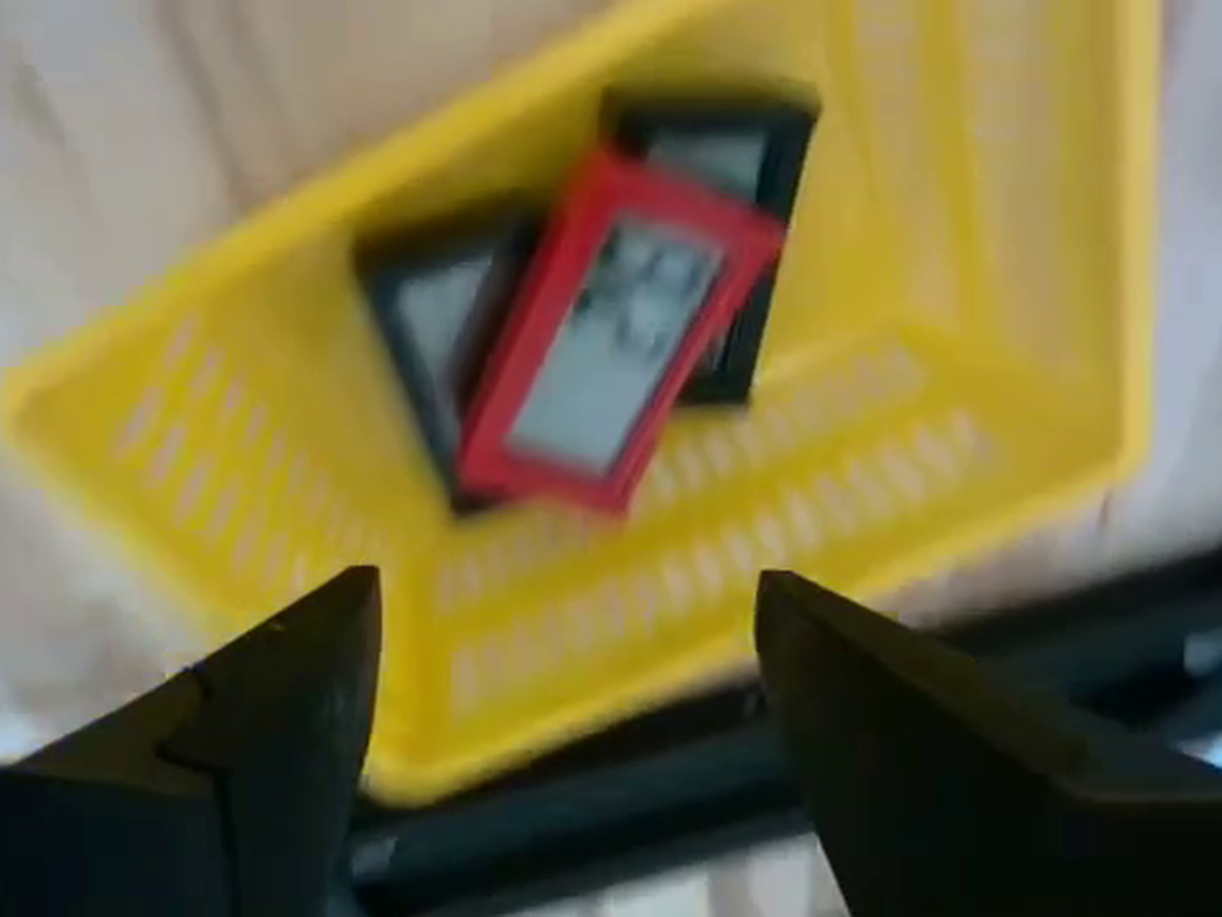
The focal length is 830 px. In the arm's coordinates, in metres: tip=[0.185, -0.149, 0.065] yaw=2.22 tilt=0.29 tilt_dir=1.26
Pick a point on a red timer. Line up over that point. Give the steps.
Red timer: pixel (658, 253)
Where the gripper would land: (504, 414)
Gap right in the picture ≈ 0.025 m
Gap up in the picture ≈ 0.028 m
Picture right, in the arm's axes = (cos(yaw), sin(yaw)) = (cos(2.22), sin(2.22)) = (-0.605, 0.797)
Picture up, in the arm's axes = (-sin(yaw), cos(yaw)) = (-0.797, -0.605)
Move = gap right × picture right + gap up × picture up = 0.025 × (-0.605, 0.797) + 0.028 × (-0.797, -0.605) = (-0.037, 0.003) m
Target = tip + move = (0.185, -0.149) + (-0.037, 0.003) = (0.148, -0.146) m
Length of the move = √((-0.037)² + 0.003²) = 0.037 m
Lined up to begin with (within 0.02 m)? 0.037 ≥ 0.02, so no
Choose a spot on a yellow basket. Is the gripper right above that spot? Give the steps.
Yellow basket: pixel (204, 416)
Where the gripper would land: (504, 414)
Gap right in the picture ≈ -0.053 m
Gap up in the picture ≈ 0.001 m
Picture right, in the arm's axes = (cos(yaw), sin(yaw)) = (cos(2.22), sin(2.22)) = (-0.605, 0.797)
Picture up, in the arm's axes = (-sin(yaw), cos(yaw)) = (-0.797, -0.605)
Move = gap right × picture right + gap up × picture up = -0.053 × (-0.605, 0.797) + 0.001 × (-0.797, -0.605) = (0.031, -0.043) m
Target = tip + move = (0.185, -0.149) + (0.031, -0.043) = (0.216, -0.192) m
Length of the move = √(0.031² + (-0.043)²) = 0.053 m
Lined up (within 0.02 m)? 0.053 ≥ 0.02, so no
